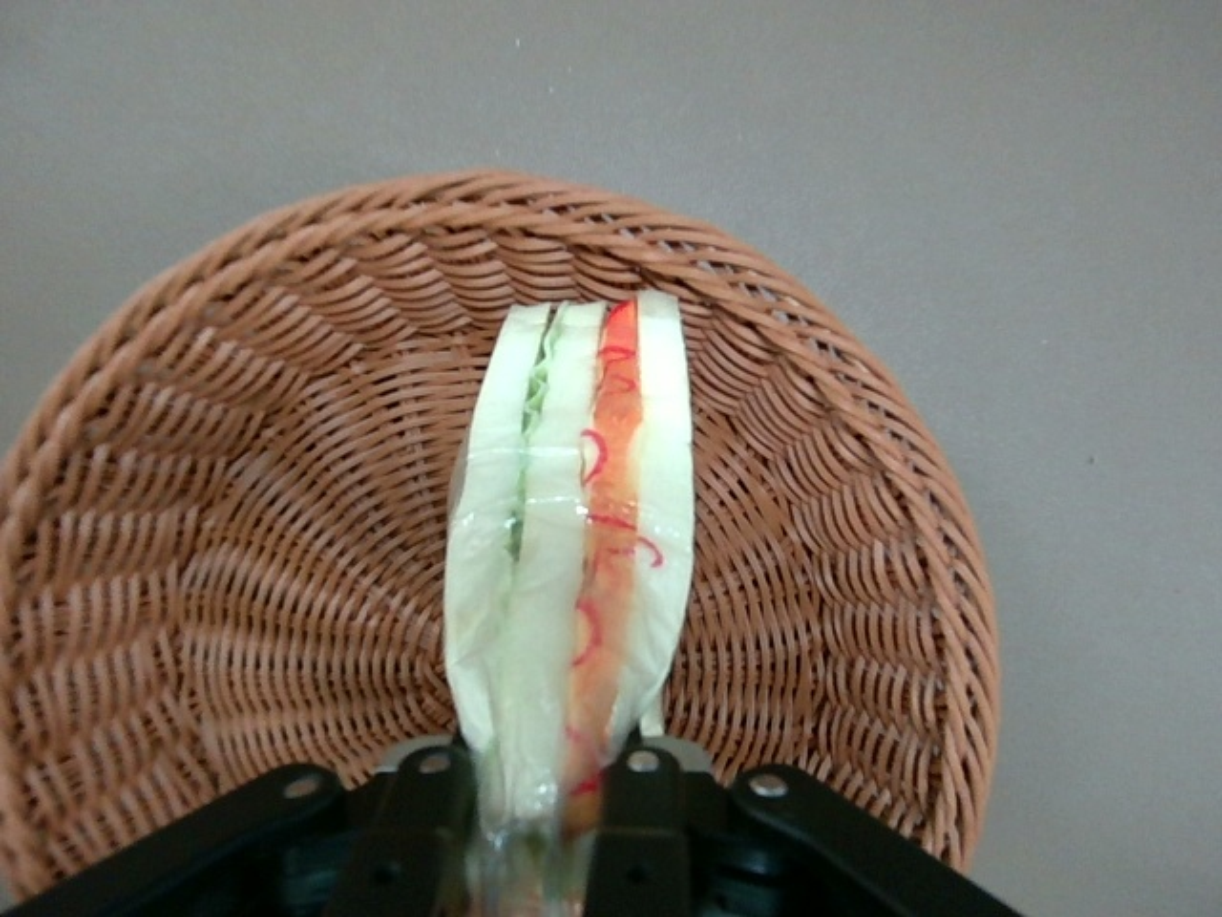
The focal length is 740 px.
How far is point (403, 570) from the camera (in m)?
0.249
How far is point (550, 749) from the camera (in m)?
0.129
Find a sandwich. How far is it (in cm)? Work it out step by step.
Location: (573, 516)
Edge pixels: (443, 603), (686, 603)
Apparent size = 686 - 443 = 243 px
True size ≈ 4.7 cm
Distance from the camera = focal length · true size / apparent size = 740 · 4.7 / 243 = 14.3 cm
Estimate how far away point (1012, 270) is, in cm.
25.3
